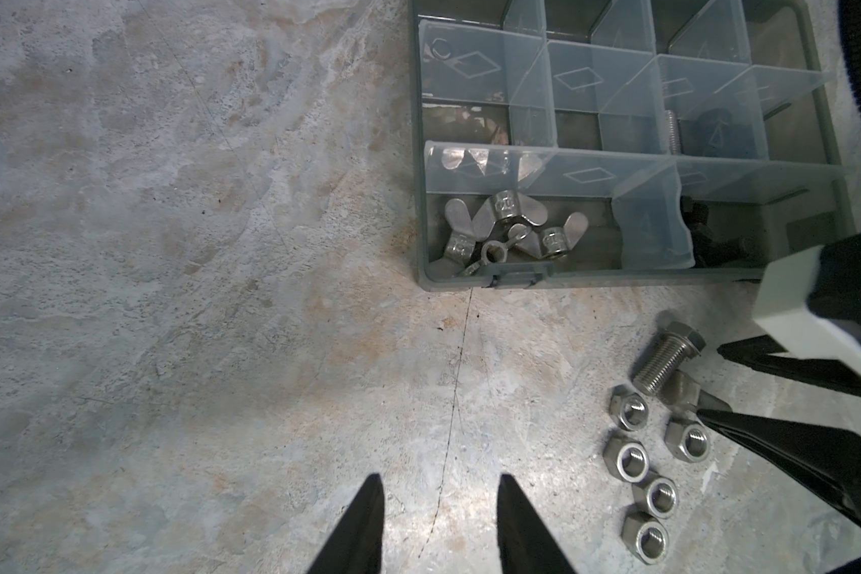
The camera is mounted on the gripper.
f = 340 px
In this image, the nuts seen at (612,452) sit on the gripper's right.
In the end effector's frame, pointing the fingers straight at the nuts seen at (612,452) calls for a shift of 115 millimeters right and 98 millimeters down.
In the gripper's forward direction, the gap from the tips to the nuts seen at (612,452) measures 93 millimeters.
